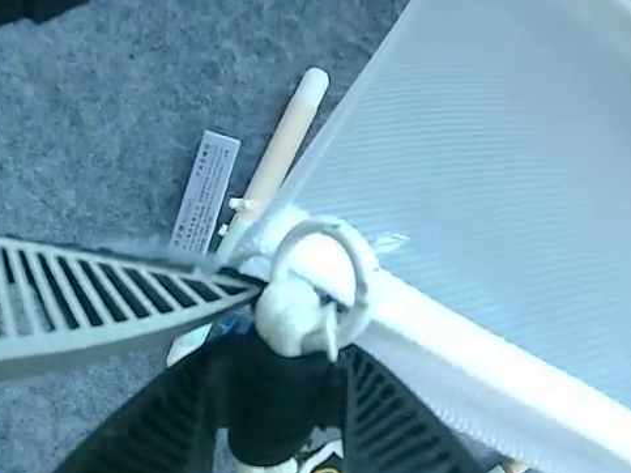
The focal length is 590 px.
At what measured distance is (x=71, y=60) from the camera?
25.1cm

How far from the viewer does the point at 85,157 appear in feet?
0.824

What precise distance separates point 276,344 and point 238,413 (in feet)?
0.059

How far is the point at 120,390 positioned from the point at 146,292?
0.170 meters

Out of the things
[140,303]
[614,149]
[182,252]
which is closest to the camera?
[140,303]

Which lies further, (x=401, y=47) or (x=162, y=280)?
(x=401, y=47)

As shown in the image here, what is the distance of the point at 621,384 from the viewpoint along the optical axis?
26.7 centimetres

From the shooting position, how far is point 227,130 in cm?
25.5

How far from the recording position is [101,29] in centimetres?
25.1

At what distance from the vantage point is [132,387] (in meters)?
0.257

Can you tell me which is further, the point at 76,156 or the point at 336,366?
the point at 76,156

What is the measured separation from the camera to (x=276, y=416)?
11.9cm

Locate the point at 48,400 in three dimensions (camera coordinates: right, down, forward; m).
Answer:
(-0.116, 0.071, 0.255)

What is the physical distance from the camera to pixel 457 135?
0.259 m

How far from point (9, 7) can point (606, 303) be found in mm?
252

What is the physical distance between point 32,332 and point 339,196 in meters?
0.167

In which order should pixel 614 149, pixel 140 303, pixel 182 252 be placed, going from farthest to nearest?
pixel 614 149
pixel 182 252
pixel 140 303

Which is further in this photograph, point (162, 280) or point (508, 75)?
point (508, 75)

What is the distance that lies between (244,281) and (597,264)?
0.203 m

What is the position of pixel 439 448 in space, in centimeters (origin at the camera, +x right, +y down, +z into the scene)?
(2.0, 3.4, 9.4)

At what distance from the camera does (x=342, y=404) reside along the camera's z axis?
11.1 centimetres

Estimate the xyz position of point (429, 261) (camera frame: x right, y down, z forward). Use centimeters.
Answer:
(4.8, 1.1, 25.0)

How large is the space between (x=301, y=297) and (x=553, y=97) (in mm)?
194
